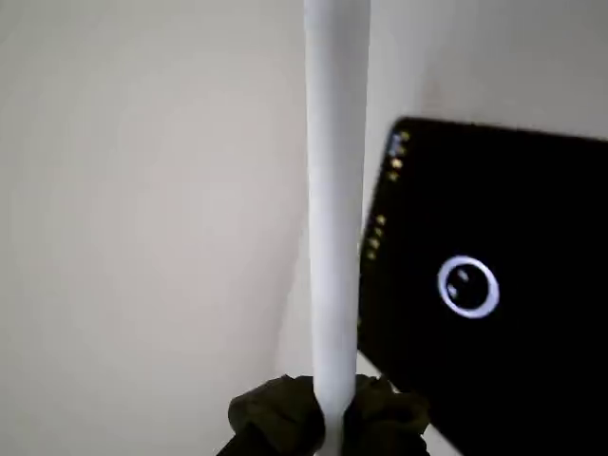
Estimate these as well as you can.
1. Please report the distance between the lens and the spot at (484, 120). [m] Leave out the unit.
0.209
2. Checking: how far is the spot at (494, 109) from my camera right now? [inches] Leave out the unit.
8.0
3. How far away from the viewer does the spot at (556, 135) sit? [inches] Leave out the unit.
7.0
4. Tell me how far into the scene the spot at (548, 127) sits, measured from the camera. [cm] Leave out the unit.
18.0
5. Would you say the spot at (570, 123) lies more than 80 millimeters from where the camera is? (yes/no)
yes
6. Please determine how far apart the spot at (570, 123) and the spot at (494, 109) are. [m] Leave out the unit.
0.043
